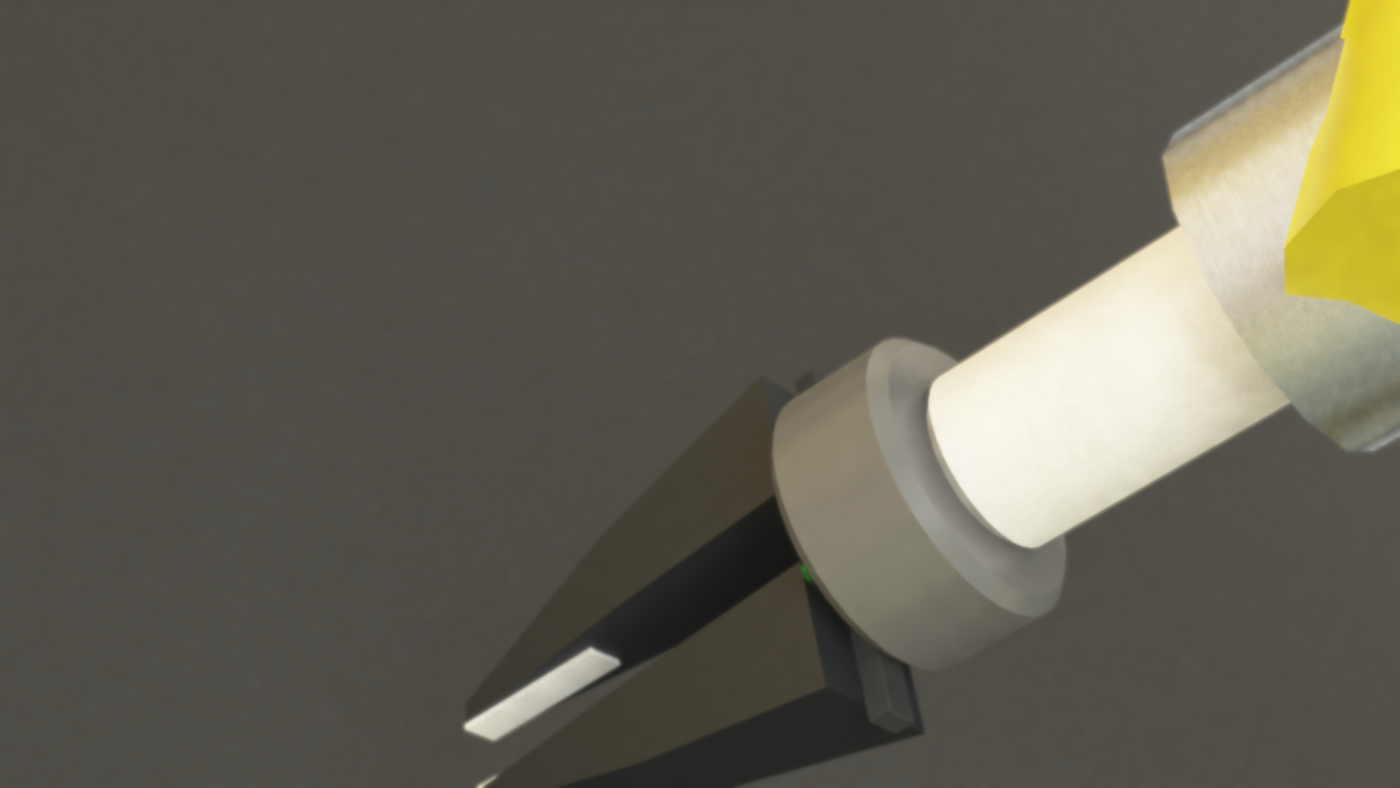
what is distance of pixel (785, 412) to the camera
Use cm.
51.3
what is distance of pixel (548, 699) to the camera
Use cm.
57.3
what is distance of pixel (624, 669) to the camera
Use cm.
57.1
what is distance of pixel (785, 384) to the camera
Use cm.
77.8
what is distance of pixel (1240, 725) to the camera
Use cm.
72.0
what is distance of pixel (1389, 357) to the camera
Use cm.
43.9
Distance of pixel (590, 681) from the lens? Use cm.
57.0
